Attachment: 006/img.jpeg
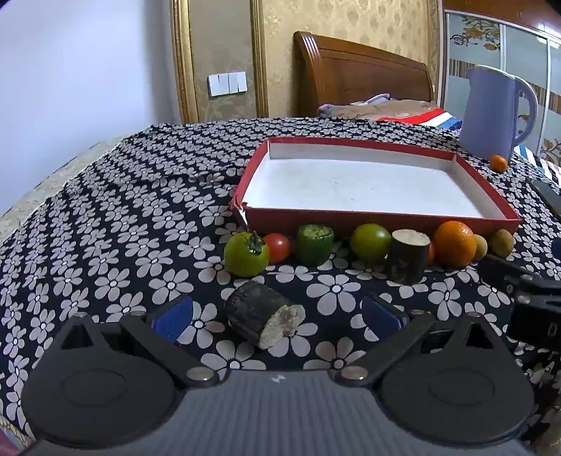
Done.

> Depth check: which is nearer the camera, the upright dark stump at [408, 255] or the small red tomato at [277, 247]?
I'd say the upright dark stump.
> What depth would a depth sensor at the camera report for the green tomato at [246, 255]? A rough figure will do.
Roughly 0.19 meters.
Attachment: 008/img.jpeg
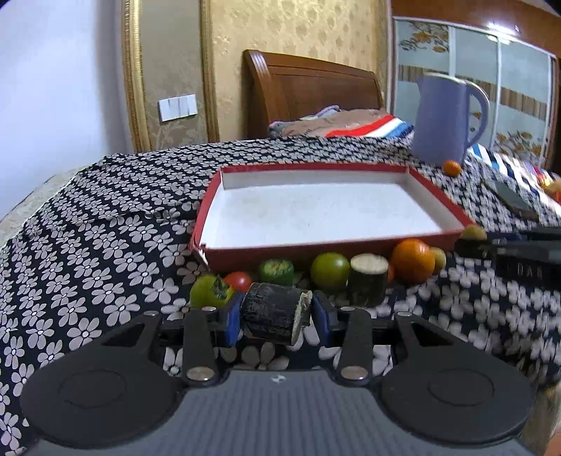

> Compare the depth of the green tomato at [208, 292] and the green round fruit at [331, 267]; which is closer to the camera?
Looks like the green tomato.
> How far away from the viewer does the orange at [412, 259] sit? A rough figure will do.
The depth is 0.21 meters.
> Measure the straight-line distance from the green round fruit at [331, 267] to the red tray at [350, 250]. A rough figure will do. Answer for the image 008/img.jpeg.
It's about 0.03 meters.
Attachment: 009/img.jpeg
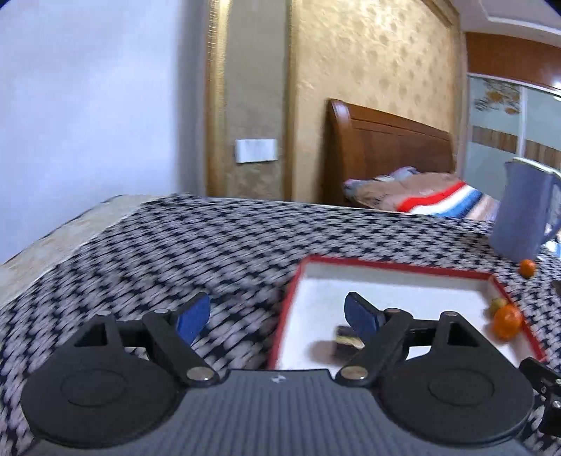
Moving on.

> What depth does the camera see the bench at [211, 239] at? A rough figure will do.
Maybe 0.48 meters.
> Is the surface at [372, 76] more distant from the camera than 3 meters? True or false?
False
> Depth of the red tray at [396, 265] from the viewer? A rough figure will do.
Maybe 0.34 meters.
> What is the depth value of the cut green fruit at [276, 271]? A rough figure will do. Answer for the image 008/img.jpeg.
Around 0.22 meters.
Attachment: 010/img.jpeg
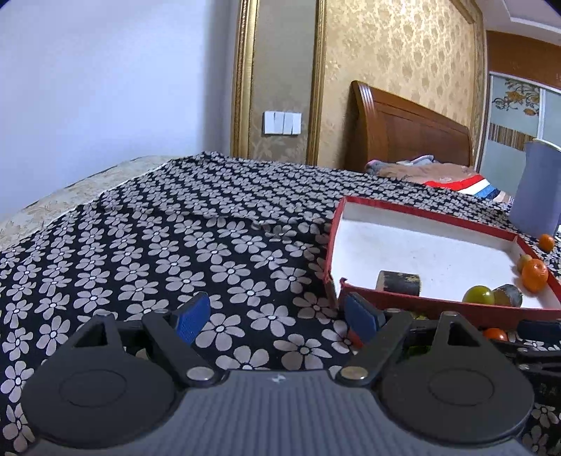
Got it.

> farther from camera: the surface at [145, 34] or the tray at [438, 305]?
I think the surface at [145, 34].
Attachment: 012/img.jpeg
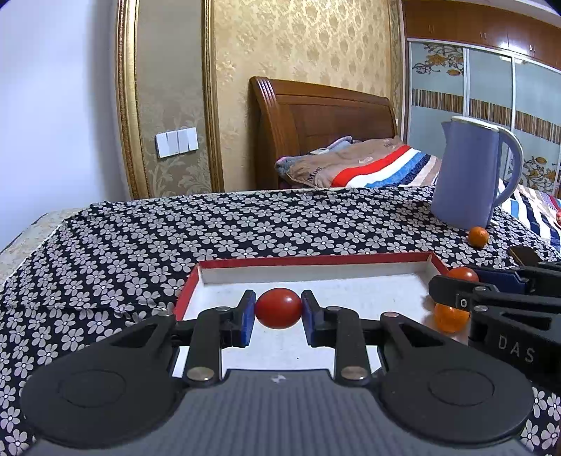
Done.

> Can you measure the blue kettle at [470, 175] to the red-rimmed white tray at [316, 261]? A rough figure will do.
About 0.40 meters apart.
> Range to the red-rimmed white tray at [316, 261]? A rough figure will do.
Its depth is about 0.32 meters.
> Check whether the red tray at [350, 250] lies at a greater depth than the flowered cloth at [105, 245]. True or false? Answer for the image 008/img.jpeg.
False
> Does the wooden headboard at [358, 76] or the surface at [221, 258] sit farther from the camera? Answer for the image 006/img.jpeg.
The wooden headboard at [358, 76] is deeper.
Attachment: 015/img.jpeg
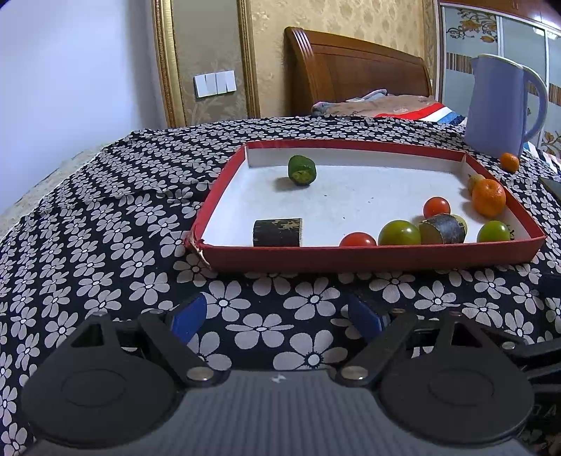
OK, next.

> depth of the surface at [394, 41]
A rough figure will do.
Estimated at 1.57 meters.
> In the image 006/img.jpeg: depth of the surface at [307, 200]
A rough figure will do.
It's 0.30 meters away.
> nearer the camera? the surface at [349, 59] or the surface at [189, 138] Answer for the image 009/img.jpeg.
I'd say the surface at [189, 138].
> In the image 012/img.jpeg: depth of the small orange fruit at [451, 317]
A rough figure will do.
It's roughly 0.23 meters from the lens.
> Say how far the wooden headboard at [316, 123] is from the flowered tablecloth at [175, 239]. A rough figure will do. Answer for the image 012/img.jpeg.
I get 1.21 meters.
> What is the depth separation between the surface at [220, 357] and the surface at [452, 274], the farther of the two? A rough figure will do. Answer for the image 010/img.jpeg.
0.10 meters, approximately.
